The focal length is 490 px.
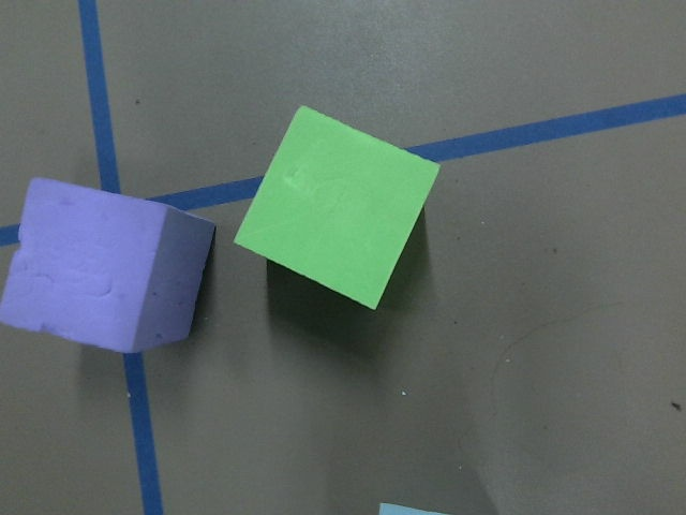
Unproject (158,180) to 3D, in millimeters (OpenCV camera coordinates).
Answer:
(-96, -39, 256)

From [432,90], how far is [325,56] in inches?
2.27

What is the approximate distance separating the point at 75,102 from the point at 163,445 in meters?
0.185

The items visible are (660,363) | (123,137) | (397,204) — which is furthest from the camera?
(123,137)

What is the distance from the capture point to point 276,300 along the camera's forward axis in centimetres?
24.7

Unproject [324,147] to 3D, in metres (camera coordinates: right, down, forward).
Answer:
(-0.007, -0.042, 0.190)

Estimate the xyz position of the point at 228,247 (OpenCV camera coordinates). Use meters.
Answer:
(-0.058, -0.004, 0.251)

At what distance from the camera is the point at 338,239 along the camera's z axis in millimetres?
187

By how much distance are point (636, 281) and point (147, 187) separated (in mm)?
247

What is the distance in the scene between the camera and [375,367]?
242 mm

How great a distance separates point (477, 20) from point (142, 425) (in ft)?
0.867

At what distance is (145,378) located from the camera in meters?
0.250

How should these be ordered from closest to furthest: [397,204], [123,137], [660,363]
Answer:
[397,204] → [660,363] → [123,137]

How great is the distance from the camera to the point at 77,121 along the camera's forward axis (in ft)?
0.859

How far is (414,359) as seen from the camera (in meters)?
0.241

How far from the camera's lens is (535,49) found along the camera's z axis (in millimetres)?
246

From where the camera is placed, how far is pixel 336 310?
0.245 metres

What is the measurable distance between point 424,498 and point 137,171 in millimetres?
218

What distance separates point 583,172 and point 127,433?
261 millimetres

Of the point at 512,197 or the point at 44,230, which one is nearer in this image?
the point at 44,230

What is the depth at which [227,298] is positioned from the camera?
9.81 inches

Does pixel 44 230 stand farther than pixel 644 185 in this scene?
No

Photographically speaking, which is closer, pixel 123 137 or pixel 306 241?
pixel 306 241
